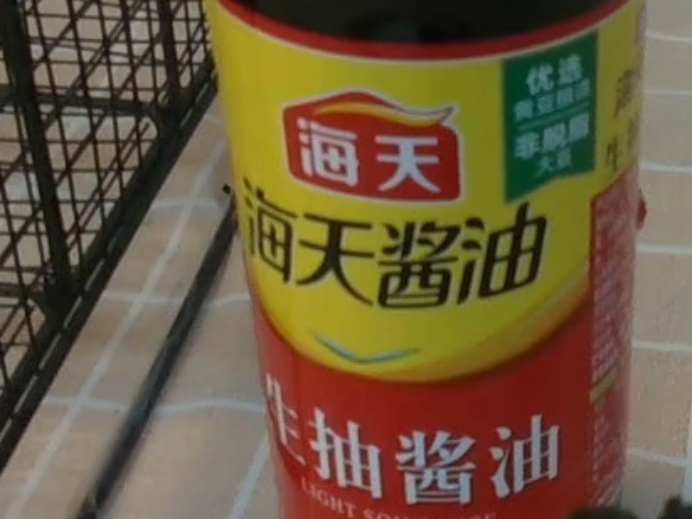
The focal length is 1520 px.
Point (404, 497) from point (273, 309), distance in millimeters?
38 millimetres
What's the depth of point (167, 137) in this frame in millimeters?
434 millimetres
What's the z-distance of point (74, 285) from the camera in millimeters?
371 millimetres
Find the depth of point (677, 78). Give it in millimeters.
500 millimetres
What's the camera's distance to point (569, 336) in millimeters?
239 millimetres
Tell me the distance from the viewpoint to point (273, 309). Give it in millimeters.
243 millimetres
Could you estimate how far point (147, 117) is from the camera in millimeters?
473 millimetres
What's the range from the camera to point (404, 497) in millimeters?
252 millimetres
